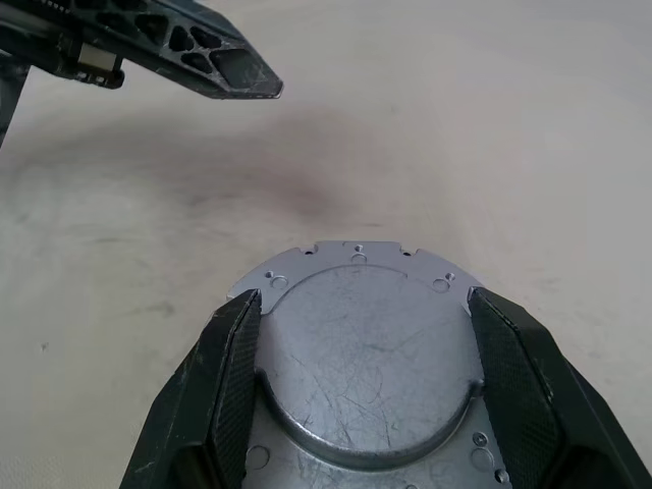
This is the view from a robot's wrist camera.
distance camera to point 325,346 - 3.7 in
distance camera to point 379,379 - 3.5 in
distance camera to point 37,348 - 5.5 in
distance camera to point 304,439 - 3.2 in
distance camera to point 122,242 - 6.9 in
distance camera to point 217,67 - 5.1 in
